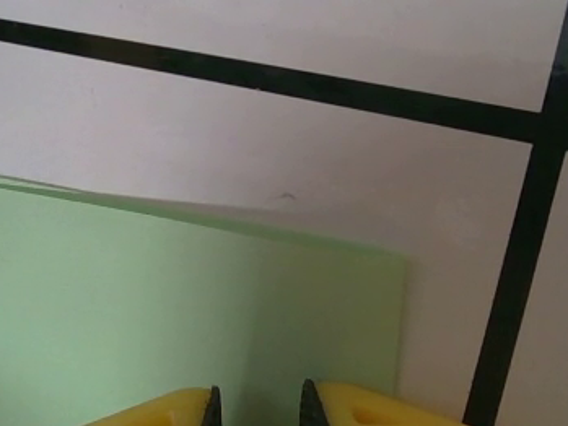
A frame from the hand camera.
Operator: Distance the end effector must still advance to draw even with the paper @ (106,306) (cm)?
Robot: about 2.0 cm
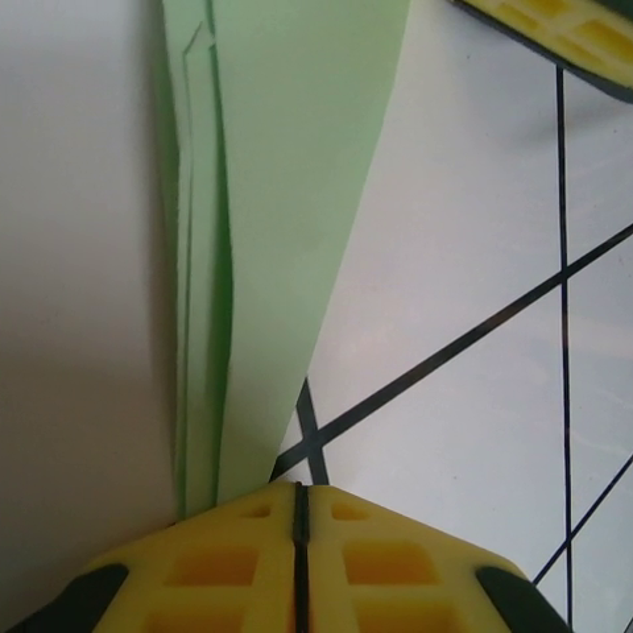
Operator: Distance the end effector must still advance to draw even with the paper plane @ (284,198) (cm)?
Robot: about 1.3 cm
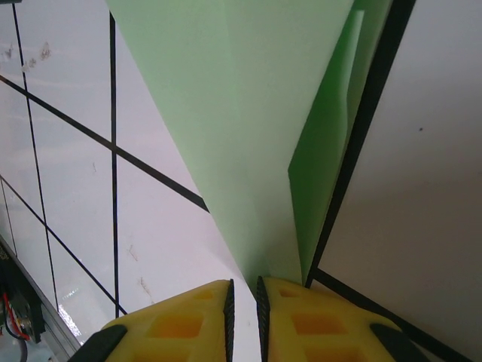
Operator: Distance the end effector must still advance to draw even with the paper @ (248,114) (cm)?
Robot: about 1.2 cm
